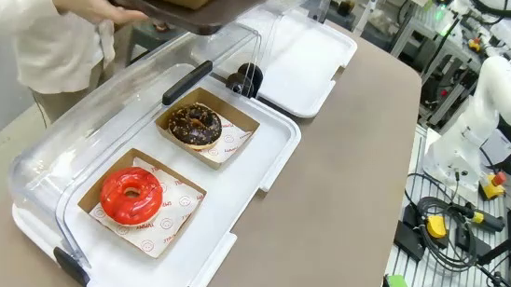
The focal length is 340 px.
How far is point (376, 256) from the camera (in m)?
0.559
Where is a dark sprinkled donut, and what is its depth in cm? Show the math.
Location: (195, 125)
Endpoints: (172, 112), (219, 137)
Span in pixels = sqrt((219 - 172)^2 + (137 - 112)^2) = 53 px
Physical span ≈ 9.3 cm
Depth = focal length * physical span / span in pixels = 340 * 9.3 / 53 = 59.7 cm
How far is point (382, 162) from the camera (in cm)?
69.1
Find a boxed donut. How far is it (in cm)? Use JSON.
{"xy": [238, 128], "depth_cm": 61.1}
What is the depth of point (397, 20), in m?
2.738
